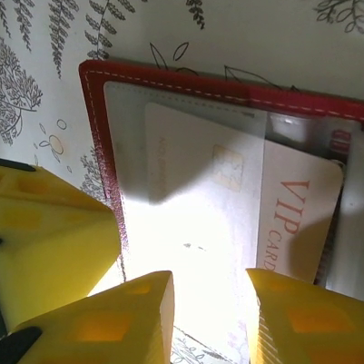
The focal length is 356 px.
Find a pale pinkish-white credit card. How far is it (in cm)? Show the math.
Position in the image: (275, 197)
Opposite edges: (260, 202), (330, 222)
Apparent size = √((330 − 260)² + (222 − 202)²) = 73 px
Real size ≈ 1.7 cm
Distance = focal length × real size ÷ apparent size = 356 × 1.7 ÷ 73 = 8.3 cm
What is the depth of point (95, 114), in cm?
11.8
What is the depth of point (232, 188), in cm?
9.3
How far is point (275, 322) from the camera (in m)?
0.064
